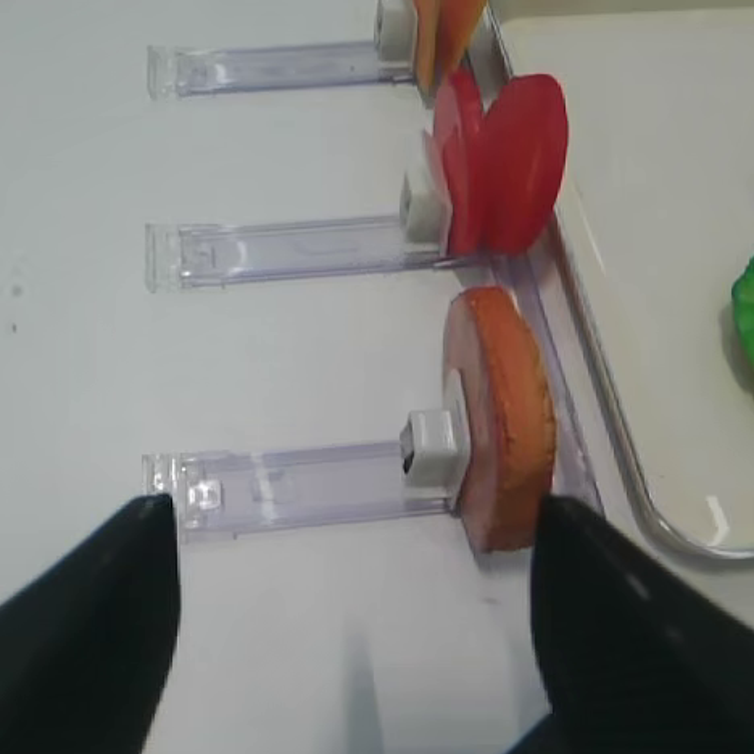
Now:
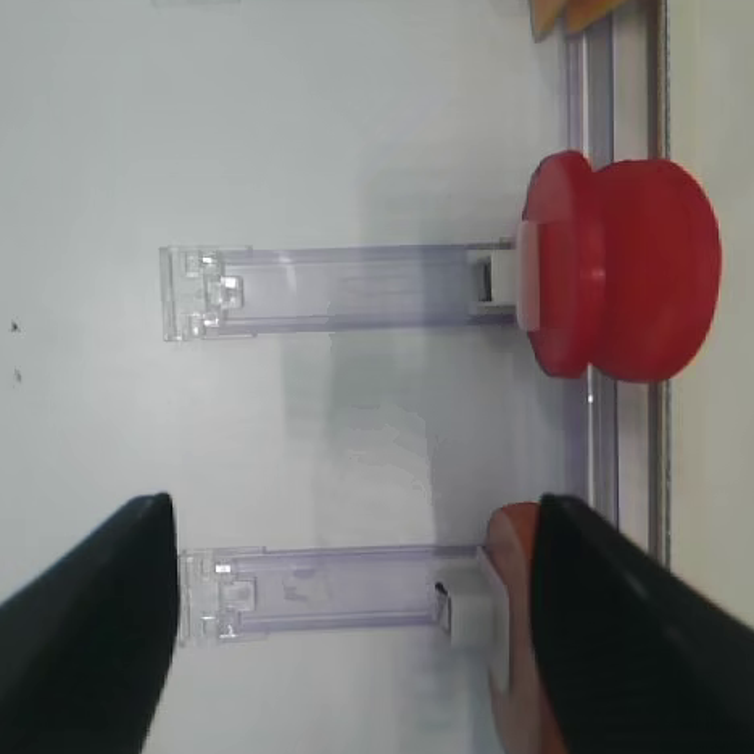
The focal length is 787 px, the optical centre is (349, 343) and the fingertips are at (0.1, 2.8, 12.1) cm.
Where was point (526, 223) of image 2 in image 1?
[432, 135]
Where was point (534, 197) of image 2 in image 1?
[436, 119]
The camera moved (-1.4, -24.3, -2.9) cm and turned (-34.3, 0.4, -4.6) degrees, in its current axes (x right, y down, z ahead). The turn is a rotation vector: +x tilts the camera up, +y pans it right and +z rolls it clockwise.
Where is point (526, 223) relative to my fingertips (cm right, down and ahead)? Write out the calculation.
Match in image 1: (432, 135)
Lens distortion: small
Without the rotation = (432, 135) rotated by (34.3, -0.4, 4.6) degrees = (514, -551)
Disparity in y = -551 − 223 = -774 px
Pixels from centre = -551 − 343 = -894 px
Depth = (focal length × move down − pixels from centre × move ahead) / disparity = (787 × (-24.3) − (-894) × (-2.9)) / (-774) = (-19124.1 − 2592.6) / (-774) = -21716.7 / (-774) = 28.1 cm
Right of the camera = (x − centre x) × depth / focal length = (526 − 349) × 28.1 / 787 = 6.3 cm
Down from the camera = (y − centre y) × depth / focal length = (223 − 343) × 28.1 / 787 = -4.3 cm
Offset = (right, down, depth) − fingertips = (6.3, -4.3, 28.1) − (0.1, 2.8, 12.1) = (6.2, -7.1, 16.0) cm
Between the fingers? no
